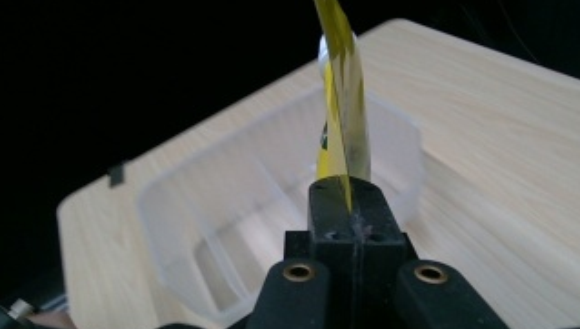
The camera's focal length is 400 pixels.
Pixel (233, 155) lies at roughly 396 millimeters from the camera.
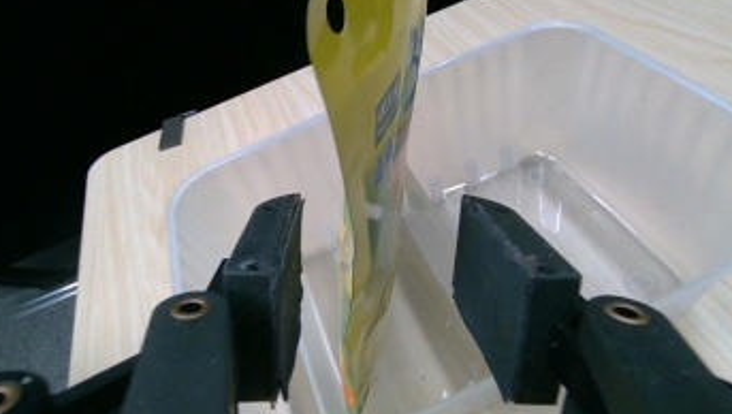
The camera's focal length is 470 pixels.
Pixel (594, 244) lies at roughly 268 millimeters from the camera.
